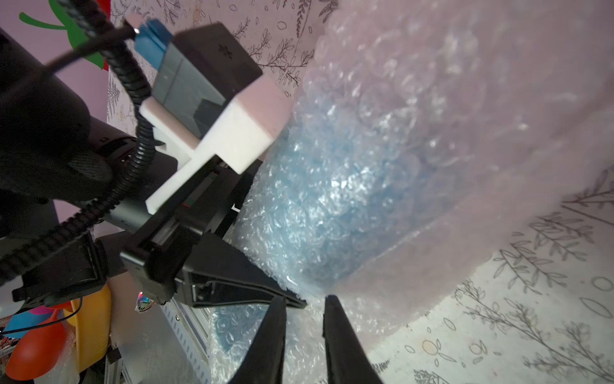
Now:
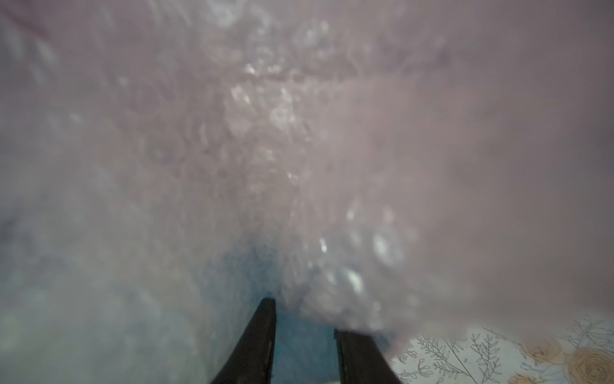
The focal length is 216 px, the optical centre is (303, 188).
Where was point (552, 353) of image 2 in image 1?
out of view
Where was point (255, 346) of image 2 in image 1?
on the gripper
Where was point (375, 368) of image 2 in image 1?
on the gripper
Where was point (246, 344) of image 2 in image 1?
on the gripper
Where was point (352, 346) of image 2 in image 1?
on the gripper
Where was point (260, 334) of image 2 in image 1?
on the gripper
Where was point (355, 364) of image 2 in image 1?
on the gripper
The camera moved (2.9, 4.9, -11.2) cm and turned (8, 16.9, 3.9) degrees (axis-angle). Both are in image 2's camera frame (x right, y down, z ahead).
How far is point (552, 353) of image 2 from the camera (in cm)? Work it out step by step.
Match in image 1: out of view, so can't triangulate
Depth ≈ 19.8 cm
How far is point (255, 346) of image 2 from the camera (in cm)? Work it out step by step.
Match in image 1: it moves with the camera, so can't triangulate
Depth ≈ 6.8 cm
